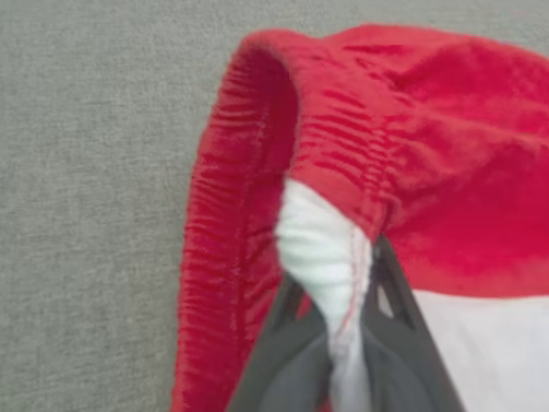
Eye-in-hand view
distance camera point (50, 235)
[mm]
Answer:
From the viewpoint of this photo, point (50, 235) is 166 mm away.
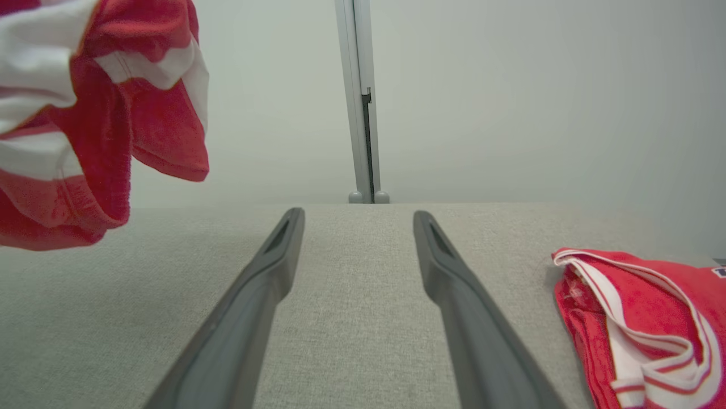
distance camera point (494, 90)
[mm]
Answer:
From the viewpoint of this photo, point (494, 90) is 571 mm away.
